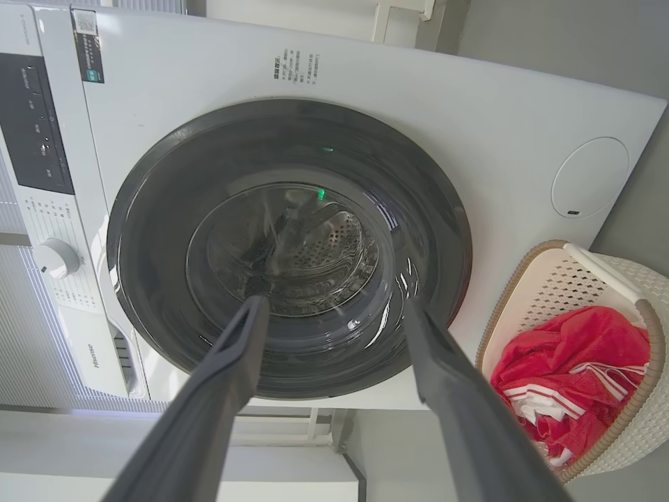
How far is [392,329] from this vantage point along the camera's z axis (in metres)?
0.501

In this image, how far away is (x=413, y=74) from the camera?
0.355 meters

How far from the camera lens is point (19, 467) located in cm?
120.9

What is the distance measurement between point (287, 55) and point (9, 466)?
1.822 m

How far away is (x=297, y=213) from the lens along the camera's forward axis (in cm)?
46.5

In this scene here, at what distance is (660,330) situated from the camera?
290mm

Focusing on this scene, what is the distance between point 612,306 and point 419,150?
350 millimetres

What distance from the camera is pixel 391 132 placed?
13.41 inches

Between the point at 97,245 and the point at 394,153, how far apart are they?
1.278 ft

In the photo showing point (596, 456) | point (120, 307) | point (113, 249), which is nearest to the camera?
point (596, 456)

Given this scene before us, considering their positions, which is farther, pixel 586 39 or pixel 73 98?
pixel 586 39

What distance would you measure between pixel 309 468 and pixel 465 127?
166.7 cm

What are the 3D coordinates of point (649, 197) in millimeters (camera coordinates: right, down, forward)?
(401, -68, 428)

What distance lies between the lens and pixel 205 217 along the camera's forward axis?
1.345ft

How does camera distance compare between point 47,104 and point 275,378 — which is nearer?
point 47,104

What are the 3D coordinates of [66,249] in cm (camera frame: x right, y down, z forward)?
(-34.9, -0.2, 42.5)

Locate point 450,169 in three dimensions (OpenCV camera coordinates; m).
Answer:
(0.140, -0.099, 0.412)

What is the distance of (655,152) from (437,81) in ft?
1.015

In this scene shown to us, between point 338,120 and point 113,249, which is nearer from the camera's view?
point 338,120

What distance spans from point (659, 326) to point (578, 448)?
18.2cm

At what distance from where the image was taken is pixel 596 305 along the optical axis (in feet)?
1.576

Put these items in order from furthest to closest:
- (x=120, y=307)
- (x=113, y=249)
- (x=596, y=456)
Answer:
1. (x=120, y=307)
2. (x=113, y=249)
3. (x=596, y=456)

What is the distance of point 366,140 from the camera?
0.344 meters
